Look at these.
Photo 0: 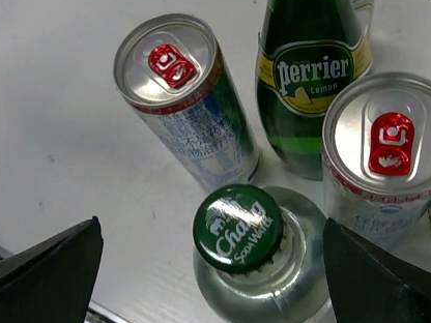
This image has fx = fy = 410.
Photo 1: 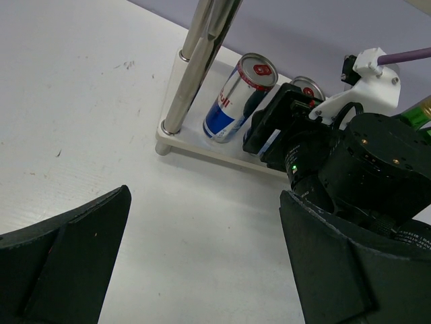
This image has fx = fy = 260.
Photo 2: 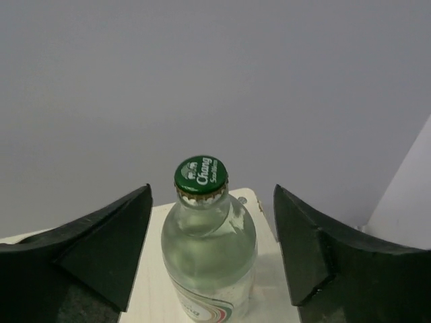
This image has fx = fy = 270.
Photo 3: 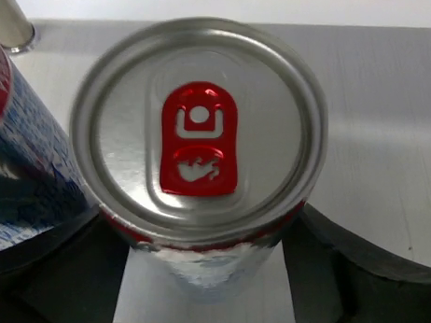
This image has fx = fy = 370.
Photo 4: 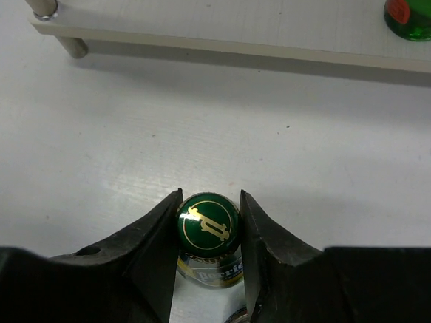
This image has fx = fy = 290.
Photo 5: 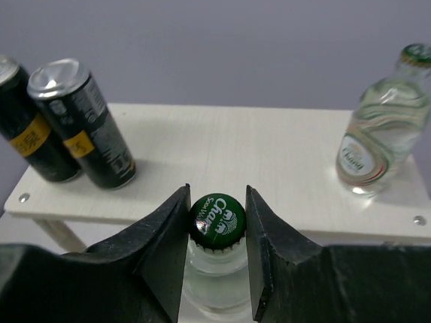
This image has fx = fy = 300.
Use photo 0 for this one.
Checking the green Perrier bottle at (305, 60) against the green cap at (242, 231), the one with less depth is the green cap.
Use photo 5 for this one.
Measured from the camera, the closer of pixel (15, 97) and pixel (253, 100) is pixel (15, 97).
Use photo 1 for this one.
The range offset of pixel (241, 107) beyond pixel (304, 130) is 1.9 in.
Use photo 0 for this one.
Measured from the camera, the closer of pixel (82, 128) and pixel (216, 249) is pixel (216, 249).
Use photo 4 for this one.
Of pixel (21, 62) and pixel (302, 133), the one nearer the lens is pixel (302, 133).
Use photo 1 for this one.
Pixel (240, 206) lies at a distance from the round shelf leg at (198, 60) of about 10.2 in.
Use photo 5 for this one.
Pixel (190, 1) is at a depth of 18.3 in.
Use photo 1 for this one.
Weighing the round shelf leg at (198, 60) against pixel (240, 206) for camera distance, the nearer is the round shelf leg at (198, 60).
